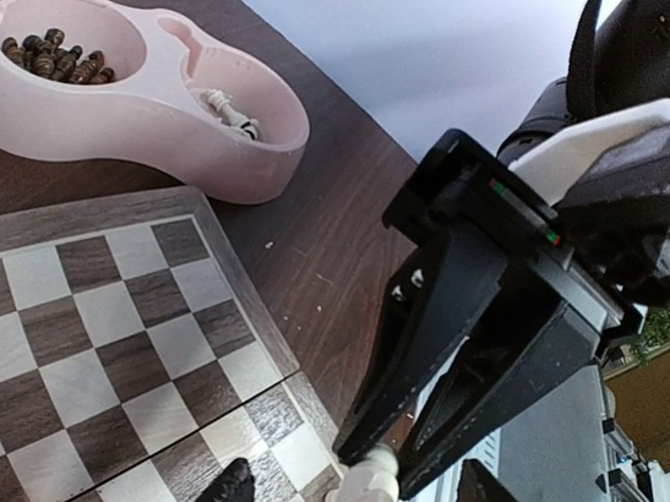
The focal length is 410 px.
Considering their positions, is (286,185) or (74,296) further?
(286,185)

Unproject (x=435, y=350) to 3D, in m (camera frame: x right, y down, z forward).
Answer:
(0.028, 0.027, 0.109)

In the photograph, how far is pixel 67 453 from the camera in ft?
0.453

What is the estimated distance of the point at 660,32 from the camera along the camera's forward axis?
0.096 metres

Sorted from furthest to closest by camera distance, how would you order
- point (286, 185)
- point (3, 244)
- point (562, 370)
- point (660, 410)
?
point (660, 410) → point (286, 185) → point (3, 244) → point (562, 370)

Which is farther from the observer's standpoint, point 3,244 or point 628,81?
point 3,244

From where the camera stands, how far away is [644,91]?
113mm

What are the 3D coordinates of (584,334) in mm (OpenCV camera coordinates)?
(76, 25, 108)

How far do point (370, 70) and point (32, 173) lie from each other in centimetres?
50.4

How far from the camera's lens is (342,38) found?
577 millimetres

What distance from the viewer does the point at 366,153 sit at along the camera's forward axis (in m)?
0.531

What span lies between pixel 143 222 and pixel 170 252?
0.083 ft

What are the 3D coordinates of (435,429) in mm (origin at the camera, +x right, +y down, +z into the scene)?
(33, 59, 124)

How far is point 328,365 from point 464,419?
0.648 feet

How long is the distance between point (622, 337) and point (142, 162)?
308mm

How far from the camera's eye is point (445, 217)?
120 millimetres

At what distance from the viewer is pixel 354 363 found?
318 mm

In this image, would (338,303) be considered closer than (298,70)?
Yes

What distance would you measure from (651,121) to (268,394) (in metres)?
0.219

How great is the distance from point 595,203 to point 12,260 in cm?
23.2

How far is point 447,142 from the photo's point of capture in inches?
4.93

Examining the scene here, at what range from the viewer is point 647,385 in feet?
6.905

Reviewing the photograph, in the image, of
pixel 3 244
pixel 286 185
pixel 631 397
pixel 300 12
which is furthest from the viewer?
pixel 631 397
